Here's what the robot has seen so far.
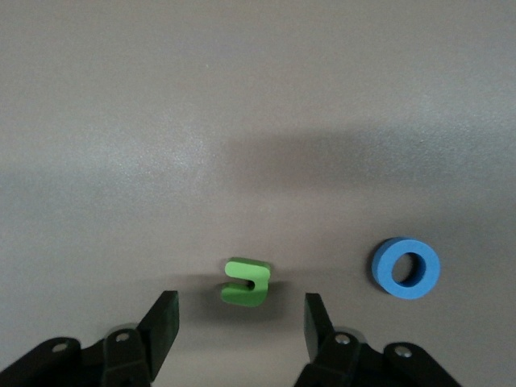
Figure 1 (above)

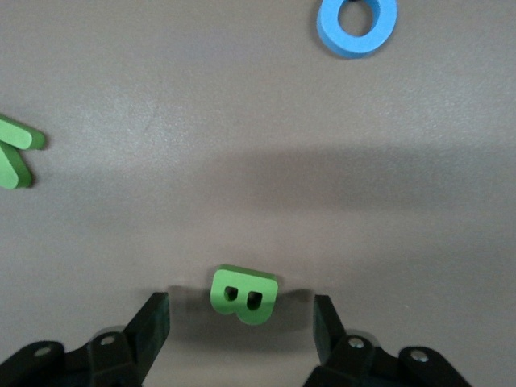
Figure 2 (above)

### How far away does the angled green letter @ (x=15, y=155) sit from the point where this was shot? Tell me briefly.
It's 0.15 m away.

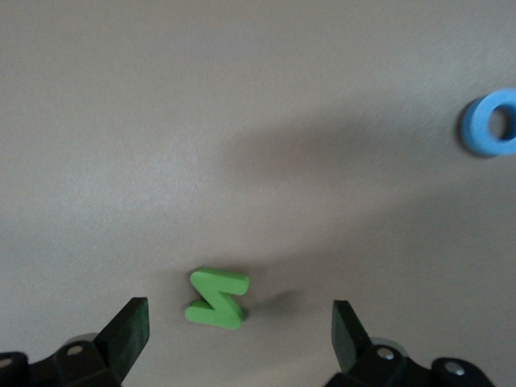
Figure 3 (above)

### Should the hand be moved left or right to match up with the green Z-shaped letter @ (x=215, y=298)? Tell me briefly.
left

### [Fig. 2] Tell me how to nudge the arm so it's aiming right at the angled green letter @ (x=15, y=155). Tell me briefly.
The move is 0.11 m to the left and 0.08 m up.

